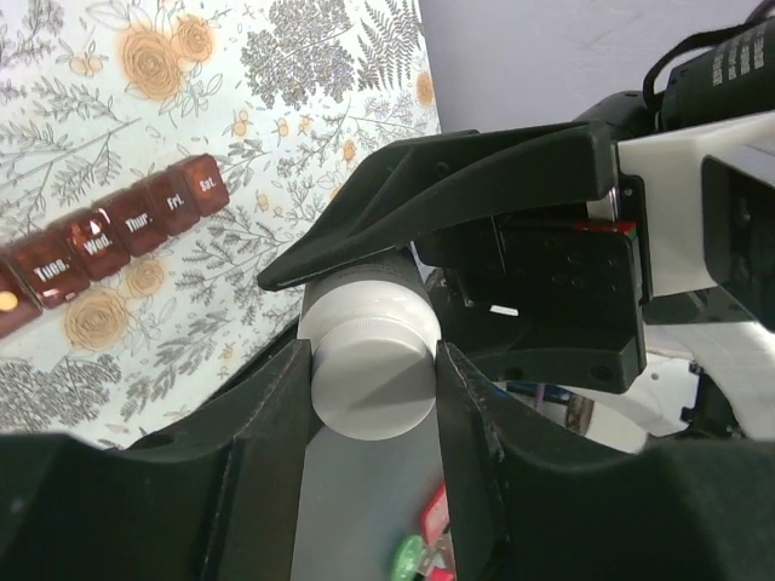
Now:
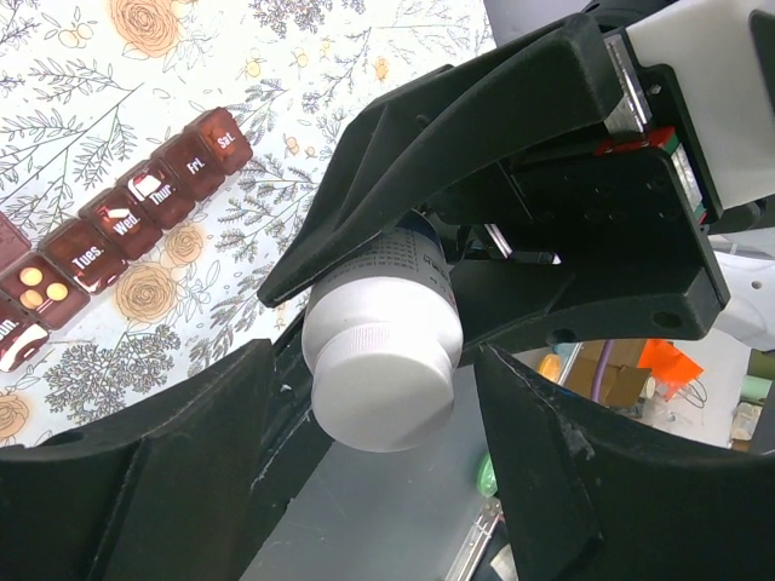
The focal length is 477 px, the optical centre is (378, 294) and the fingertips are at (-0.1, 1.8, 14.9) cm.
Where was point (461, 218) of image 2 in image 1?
[442, 260]
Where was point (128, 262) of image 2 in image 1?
[91, 282]
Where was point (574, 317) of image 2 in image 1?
[527, 359]
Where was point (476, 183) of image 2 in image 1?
[465, 233]
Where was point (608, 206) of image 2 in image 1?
[573, 273]
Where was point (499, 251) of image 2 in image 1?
[462, 298]
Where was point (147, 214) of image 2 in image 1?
[119, 239]
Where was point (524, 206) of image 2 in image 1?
[502, 260]
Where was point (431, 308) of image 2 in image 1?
[420, 309]
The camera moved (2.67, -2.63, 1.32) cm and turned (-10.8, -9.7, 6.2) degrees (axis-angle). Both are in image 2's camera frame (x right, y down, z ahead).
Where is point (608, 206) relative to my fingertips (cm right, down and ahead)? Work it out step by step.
In image 1: (573, 273)
Lens distortion: small
With the camera's turn undone = (573, 273) rotated by (10.8, 9.7, -6.2) degrees = (675, 146)
Shift in x = 675 − 608 = 67 px
Pixels from centre = 675 − 378 = 297 px
Depth = (focal length × move right − pixels from centre × move ahead) ÷ shift = (477 × 2.67 − 297 × 1.32) ÷ 67 = (1273.59 − 392.04) ÷ 67 = 881.55 ÷ 67 = 13.2 cm
Right of the camera = (x − centre x) × depth ÷ focal length = (608 − 378) × 13.2 ÷ 477 = 6.4 cm
Down from the camera = (y − centre y) × depth ÷ focal length = (206 − 294) × 13.2 ÷ 477 = -2.4 cm
From the fingertips = (right, down, depth) − fingertips = (6.4, -2.4, 13.2) − (-0.1, 1.8, 14.9) = (6.5, -4.2, -1.7) cm
Between the fingers? no
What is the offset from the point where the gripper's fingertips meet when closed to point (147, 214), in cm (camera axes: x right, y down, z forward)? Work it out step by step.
In image 1: (119, 239)
Lens distortion: small
With the camera's turn undone = (119, 239) rotated by (10.8, 9.7, -6.2) degrees = (200, 176)
Shift in x = 200 − 147 = 53 px
Pixels from centre = 200 − 378 = -178 px
Depth = (focal length × move right − pixels from centre × move ahead) ÷ shift = (477 × 2.67 − (-178) × 1.32) ÷ 53 = (1273.59 − (-234.96)) ÷ 53 = 1508.55 ÷ 53 = 28.5 cm
Right of the camera = (x − centre x) × depth ÷ focal length = (147 − 378) × 28.5 ÷ 477 = -13.8 cm
Down from the camera = (y − centre y) × depth ÷ focal length = (214 − 294) × 28.5 ÷ 477 = -4.8 cm
From the fingertips = (right, down, depth) − fingertips = (-13.8, -4.8, 28.5) − (-0.1, 1.8, 14.9) = (-13.7, -6.6, 13.6) cm
Between the fingers? no
